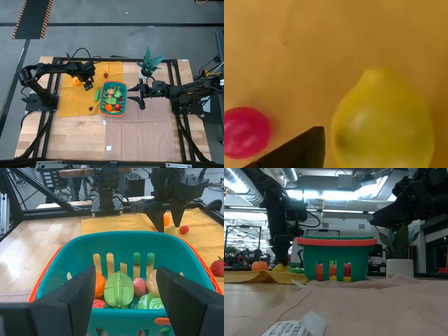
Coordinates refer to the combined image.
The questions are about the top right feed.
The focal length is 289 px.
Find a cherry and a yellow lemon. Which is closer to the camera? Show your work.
Cherry: at (241, 132), depth ≈ 13.2 cm
Yellow lemon: at (381, 136), depth ≈ 10.0 cm
Depths: 10.0 < 13.2
Closer to the camera: yellow lemon
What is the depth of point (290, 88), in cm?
14.4
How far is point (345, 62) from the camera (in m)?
0.14
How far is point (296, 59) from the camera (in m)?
0.14
